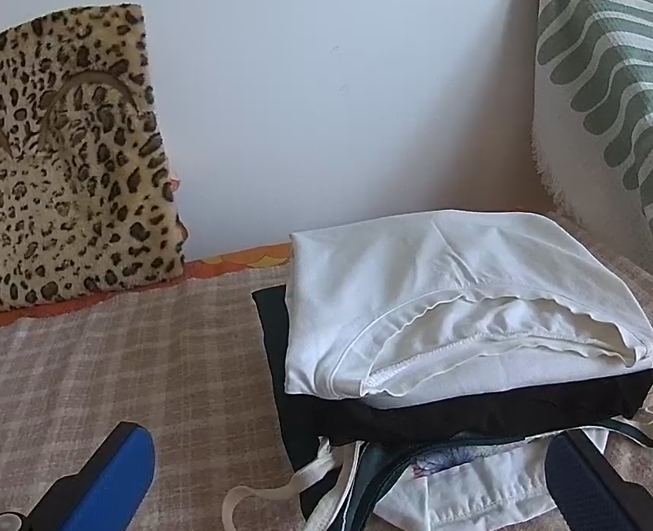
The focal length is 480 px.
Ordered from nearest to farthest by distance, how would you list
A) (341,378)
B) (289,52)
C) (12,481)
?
1. (341,378)
2. (12,481)
3. (289,52)

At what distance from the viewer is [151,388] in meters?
0.359

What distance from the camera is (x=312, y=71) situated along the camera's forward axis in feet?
1.958

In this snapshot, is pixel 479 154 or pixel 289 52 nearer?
pixel 289 52

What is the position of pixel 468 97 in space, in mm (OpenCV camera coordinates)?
(210, -254, 659)

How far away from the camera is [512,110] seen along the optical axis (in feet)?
2.230

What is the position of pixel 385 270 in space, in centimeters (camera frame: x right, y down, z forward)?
(3.9, 0.3, 30.7)

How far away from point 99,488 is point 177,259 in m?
0.483

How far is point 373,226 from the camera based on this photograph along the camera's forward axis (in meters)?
0.372

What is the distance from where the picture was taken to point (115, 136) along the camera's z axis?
0.497 meters

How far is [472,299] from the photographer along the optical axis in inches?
10.81

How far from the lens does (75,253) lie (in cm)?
51.9

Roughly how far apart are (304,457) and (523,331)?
0.458 feet

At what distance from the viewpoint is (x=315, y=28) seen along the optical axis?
57.3 centimetres

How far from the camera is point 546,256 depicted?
12.30 inches

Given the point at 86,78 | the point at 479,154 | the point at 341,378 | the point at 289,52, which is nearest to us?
the point at 341,378

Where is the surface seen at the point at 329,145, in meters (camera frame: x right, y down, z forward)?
(0.004, -0.166, 0.643)

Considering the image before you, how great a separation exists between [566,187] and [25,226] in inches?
28.12

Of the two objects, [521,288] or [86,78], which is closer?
[521,288]

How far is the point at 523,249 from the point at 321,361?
182 mm

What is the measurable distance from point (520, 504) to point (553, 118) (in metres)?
0.548

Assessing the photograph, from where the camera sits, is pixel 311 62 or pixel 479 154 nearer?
pixel 311 62

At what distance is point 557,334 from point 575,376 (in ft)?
0.088
